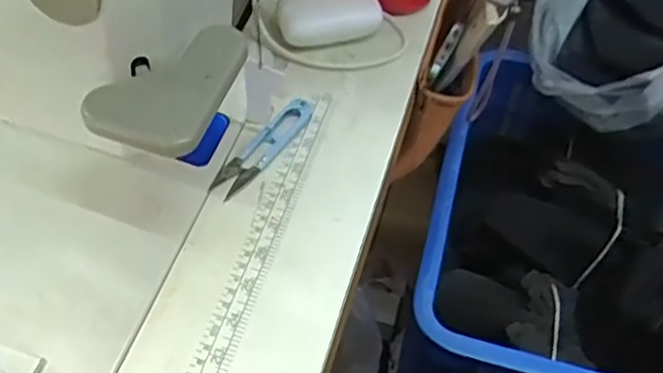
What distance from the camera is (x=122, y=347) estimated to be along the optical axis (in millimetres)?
379

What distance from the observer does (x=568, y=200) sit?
2.275 ft

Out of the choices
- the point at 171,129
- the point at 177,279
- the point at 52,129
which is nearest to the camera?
the point at 171,129

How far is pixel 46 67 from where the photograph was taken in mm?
407

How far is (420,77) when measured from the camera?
0.545 m

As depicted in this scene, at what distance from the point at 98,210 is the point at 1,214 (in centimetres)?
6.1

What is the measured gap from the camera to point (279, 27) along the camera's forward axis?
21.18 inches

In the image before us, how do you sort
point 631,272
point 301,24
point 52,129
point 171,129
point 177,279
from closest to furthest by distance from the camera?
point 171,129 < point 177,279 < point 52,129 < point 301,24 < point 631,272

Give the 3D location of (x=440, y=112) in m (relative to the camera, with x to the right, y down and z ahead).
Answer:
(0.092, -0.063, 0.588)

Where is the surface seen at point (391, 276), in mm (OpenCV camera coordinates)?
(113, 171, 1280)

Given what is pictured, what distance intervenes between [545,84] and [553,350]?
0.883 feet

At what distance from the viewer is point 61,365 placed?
0.364m

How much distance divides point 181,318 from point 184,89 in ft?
0.441

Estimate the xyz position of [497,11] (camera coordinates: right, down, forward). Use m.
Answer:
(0.137, -0.145, 0.579)

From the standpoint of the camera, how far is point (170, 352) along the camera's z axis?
376 mm

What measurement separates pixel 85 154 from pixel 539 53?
48.4 cm

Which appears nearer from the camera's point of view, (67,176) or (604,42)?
(67,176)

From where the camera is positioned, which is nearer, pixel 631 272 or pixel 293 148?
pixel 293 148

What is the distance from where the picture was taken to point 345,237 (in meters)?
0.441

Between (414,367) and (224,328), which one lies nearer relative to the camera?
(224,328)

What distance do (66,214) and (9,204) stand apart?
37 millimetres

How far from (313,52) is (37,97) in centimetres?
21.5

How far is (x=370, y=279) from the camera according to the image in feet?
4.058
